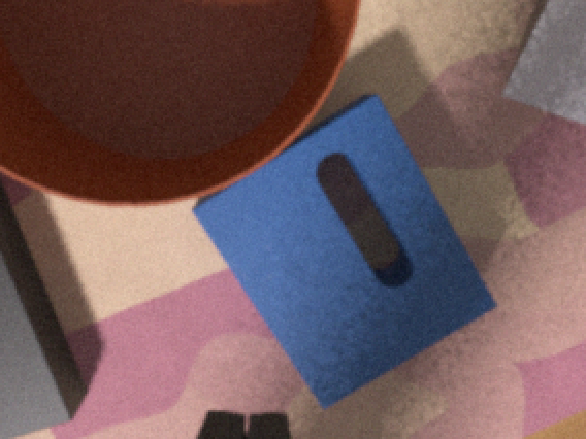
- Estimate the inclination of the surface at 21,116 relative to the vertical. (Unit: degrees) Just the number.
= 6
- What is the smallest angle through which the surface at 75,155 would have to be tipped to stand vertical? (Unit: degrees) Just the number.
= 6
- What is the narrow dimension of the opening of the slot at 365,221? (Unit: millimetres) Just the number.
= 16
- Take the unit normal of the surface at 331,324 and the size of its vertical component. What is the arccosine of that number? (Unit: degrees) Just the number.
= 0
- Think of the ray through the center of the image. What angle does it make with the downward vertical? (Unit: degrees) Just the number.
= 9
